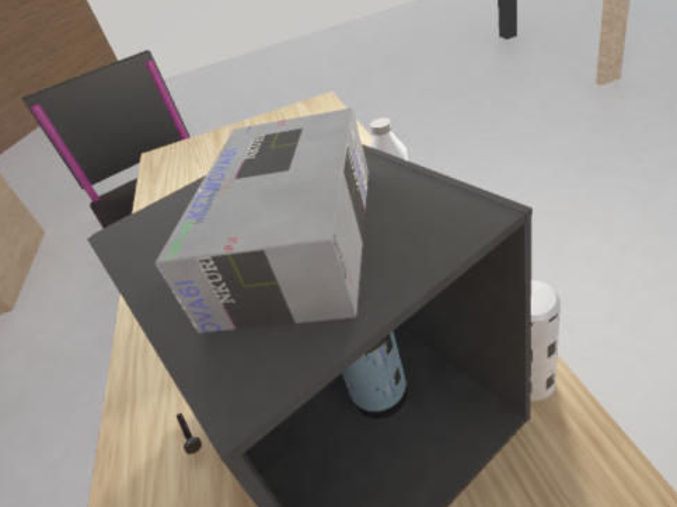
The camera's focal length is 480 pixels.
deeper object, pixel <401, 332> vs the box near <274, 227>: pixel <401, 332>
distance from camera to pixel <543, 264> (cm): 161.9
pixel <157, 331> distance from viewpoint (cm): 32.5
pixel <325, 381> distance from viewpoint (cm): 26.9
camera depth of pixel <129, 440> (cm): 60.0
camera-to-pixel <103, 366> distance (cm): 175.8
